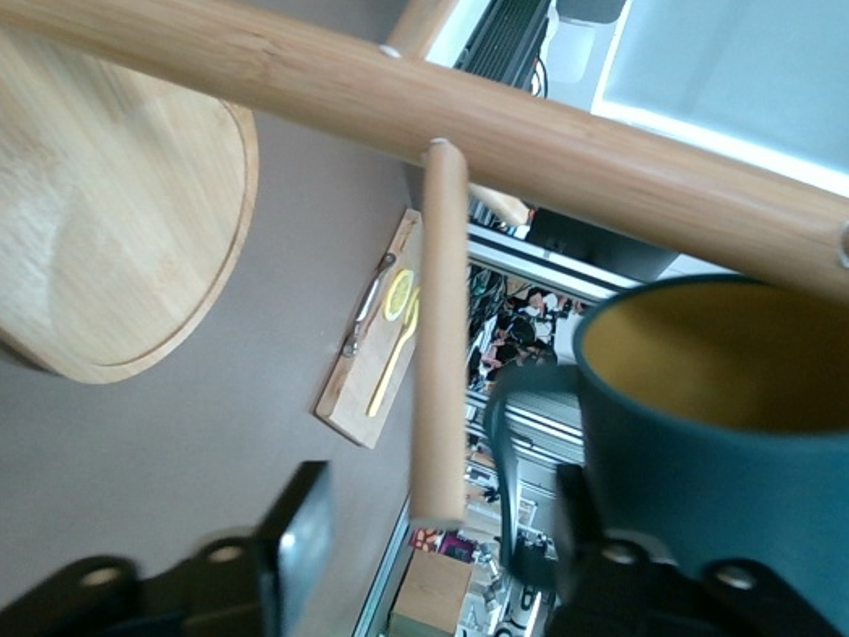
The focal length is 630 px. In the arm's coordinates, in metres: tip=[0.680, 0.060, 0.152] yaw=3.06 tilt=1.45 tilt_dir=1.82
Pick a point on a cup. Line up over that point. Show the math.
Cup: pixel (713, 384)
Going straight down, the gripper lands: left of the image
Offset right in the image ≈ 0.050 m
Offset up in the image ≈ 0.007 m
Image right, in the arm's axes = (cos(yaw), sin(yaw)) = (cos(3.06), sin(3.06)) = (-0.997, 0.082)
Image up, in the arm's axes = (-sin(yaw), cos(yaw)) = (-0.082, -0.997)
Move = offset right × image right + offset up × image up = 0.050 × (-0.997, 0.082) + 0.007 × (-0.082, -0.997) = (-0.050, -0.003) m
New position = tip + move = (0.680, 0.060) + (-0.050, -0.003) = (0.630, 0.057) m
Length of the move = √((-0.050)² + (-0.003)²) = 0.050 m
Lined up before the move (within 0.02 m)? 0.050 ≥ 0.02, so no
